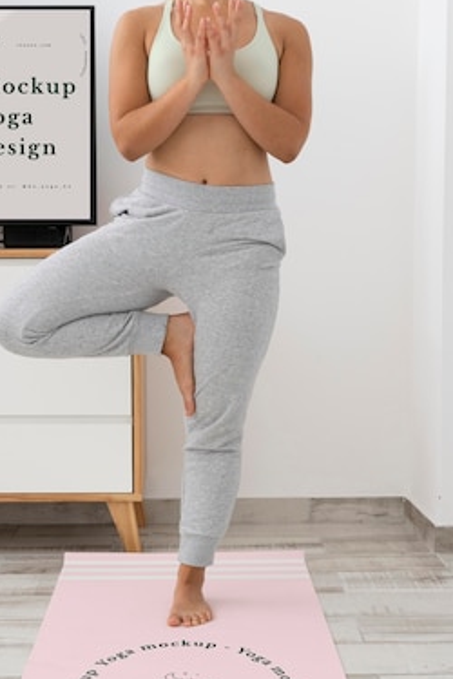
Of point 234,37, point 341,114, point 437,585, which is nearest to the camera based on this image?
point 234,37

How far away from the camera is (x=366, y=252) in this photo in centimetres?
323

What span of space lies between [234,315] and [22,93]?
1.11m

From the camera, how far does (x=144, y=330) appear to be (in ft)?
7.32

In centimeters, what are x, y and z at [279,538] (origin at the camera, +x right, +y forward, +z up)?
(15, 308, -55)

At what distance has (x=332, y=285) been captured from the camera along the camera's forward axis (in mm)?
3236

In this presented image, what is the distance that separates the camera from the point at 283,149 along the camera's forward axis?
2.24 meters

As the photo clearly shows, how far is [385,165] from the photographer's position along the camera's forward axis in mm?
3212

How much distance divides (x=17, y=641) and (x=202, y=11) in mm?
1327

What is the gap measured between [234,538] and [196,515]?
0.81 m

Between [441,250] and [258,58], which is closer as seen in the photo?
[258,58]

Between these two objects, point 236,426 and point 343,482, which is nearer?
point 236,426

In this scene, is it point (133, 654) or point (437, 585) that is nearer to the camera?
point (133, 654)

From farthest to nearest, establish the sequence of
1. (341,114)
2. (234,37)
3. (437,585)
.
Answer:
1. (341,114)
2. (437,585)
3. (234,37)

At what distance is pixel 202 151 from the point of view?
2232 millimetres

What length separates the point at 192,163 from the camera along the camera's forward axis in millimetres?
2230

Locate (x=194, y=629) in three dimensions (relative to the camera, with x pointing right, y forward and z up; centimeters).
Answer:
(-7, 231, -60)

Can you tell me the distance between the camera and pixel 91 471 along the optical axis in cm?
287

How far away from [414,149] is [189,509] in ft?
4.62

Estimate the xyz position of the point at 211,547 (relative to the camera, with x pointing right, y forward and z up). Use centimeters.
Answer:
(-3, 233, -44)

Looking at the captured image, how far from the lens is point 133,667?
82.5 inches

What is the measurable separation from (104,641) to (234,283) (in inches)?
30.1

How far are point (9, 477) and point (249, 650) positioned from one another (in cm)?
94
